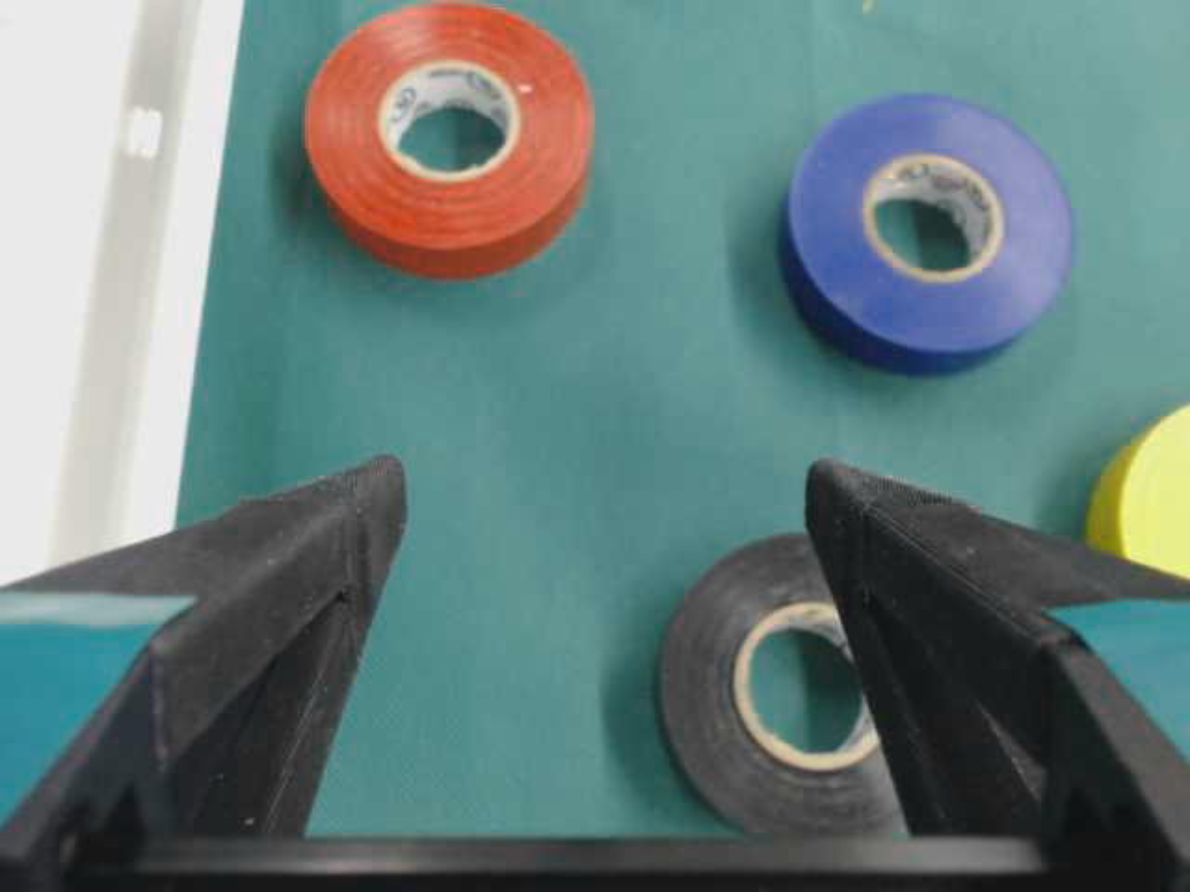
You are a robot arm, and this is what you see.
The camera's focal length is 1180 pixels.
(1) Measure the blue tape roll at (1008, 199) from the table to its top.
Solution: 1.9 cm.
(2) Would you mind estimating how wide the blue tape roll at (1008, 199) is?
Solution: 7.5 cm.
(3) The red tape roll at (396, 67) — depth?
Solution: 31.0 cm.
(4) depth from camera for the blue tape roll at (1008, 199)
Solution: 30.7 cm.
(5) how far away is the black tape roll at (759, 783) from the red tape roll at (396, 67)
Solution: 20.0 cm.
